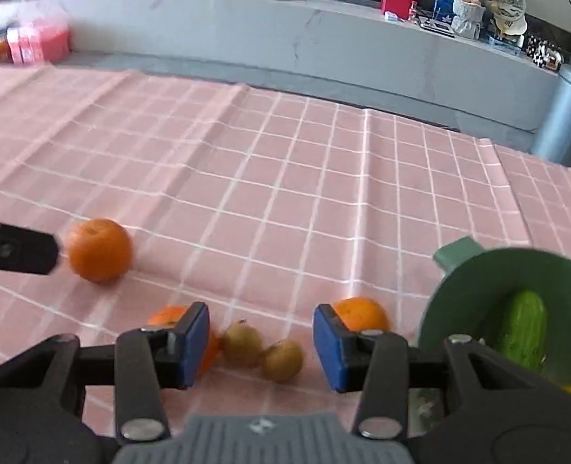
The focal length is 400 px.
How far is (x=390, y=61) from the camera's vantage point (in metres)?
1.480

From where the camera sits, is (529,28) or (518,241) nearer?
(518,241)

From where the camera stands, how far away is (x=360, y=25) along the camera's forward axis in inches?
55.39

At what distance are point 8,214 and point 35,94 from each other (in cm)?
26.7

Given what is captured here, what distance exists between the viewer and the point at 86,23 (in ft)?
5.075

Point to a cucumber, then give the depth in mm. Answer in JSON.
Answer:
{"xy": [521, 328], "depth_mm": 200}

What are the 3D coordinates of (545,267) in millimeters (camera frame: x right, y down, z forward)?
(165, 24, 217)

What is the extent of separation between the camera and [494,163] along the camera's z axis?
17.45 inches

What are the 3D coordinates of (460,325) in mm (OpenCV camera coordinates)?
(102, 55, 217)

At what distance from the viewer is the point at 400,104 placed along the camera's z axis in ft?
4.938

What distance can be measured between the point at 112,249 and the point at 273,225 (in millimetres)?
129

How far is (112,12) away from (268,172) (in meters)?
1.637

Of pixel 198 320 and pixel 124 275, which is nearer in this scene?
pixel 198 320

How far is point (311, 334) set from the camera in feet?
0.835

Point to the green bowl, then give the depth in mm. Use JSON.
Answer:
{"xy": [556, 285], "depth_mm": 219}

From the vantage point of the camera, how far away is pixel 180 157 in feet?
1.246

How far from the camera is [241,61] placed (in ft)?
5.193

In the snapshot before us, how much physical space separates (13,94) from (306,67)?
4.229 feet

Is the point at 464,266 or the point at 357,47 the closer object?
the point at 464,266
